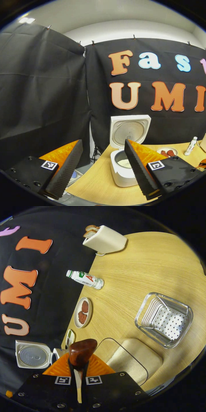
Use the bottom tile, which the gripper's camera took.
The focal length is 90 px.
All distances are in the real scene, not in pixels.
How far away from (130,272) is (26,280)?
0.682m

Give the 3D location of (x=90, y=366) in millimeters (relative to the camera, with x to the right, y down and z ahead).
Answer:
(-9, 77, 91)

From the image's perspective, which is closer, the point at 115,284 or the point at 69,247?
the point at 115,284

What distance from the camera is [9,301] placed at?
1.475ft

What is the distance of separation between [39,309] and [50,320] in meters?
0.163

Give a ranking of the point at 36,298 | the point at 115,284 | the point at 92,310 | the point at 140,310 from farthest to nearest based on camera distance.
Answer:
the point at 36,298, the point at 92,310, the point at 115,284, the point at 140,310

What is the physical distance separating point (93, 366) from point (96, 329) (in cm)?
34.5

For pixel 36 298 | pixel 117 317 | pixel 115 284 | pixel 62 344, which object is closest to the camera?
pixel 117 317

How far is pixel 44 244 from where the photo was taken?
0.412m

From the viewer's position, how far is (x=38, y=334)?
0.735 metres

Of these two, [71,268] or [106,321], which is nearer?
[106,321]

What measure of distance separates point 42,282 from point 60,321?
17.49 inches

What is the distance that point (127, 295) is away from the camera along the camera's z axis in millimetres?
327

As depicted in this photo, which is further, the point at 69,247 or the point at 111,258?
the point at 69,247

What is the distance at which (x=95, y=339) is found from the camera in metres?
0.418

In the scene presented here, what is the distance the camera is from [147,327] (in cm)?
22.7

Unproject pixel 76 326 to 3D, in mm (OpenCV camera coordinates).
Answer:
(-171, 129, 584)

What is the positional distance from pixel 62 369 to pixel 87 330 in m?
0.438

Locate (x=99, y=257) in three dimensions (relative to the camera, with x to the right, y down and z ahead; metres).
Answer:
(0.000, -0.404, 0.550)

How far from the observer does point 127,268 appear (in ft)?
1.094

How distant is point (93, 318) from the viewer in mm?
479

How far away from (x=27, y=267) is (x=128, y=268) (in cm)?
65.8

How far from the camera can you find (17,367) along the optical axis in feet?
1.429
